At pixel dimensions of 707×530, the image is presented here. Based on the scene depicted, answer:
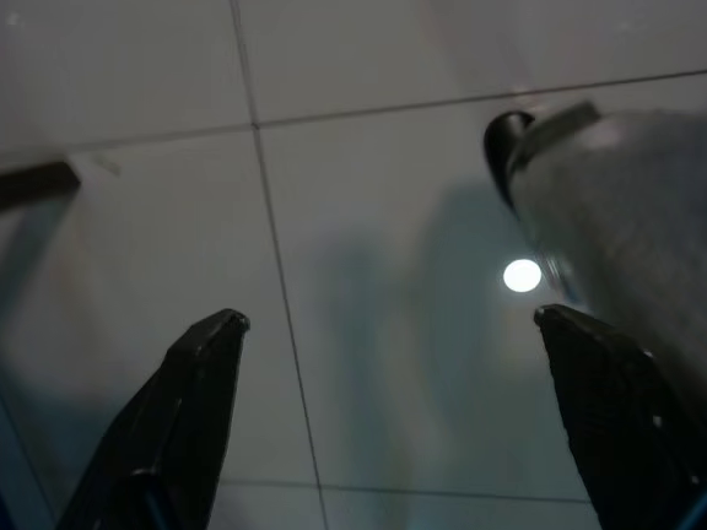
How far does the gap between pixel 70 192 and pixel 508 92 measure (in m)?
0.554

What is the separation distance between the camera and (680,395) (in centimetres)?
7.5

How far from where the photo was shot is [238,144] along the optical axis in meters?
0.568

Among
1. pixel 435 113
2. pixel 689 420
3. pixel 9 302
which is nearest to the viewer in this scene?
pixel 689 420

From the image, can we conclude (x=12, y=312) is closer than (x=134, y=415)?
No

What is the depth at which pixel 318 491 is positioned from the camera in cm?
79.9

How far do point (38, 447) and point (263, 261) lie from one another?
582mm

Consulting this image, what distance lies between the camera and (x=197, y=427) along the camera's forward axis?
8.1 centimetres

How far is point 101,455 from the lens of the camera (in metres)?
0.071

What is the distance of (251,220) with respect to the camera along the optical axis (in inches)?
23.62

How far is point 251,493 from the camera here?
80.8 cm

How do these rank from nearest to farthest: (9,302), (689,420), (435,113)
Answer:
(689,420)
(435,113)
(9,302)

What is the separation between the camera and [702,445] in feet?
0.224

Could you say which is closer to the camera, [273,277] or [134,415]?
[134,415]

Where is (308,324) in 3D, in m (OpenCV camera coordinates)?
(-0.058, 0.077, 0.647)

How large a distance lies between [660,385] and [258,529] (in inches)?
35.48

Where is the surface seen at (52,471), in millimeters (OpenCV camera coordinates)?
(-529, 363, 866)

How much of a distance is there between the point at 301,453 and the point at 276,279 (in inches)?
11.91

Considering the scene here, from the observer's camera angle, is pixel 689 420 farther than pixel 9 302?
No

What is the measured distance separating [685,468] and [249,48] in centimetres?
55.4

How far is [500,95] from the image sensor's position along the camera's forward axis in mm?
516

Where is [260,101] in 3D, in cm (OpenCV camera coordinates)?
(-10.2, -18.1, 54.8)
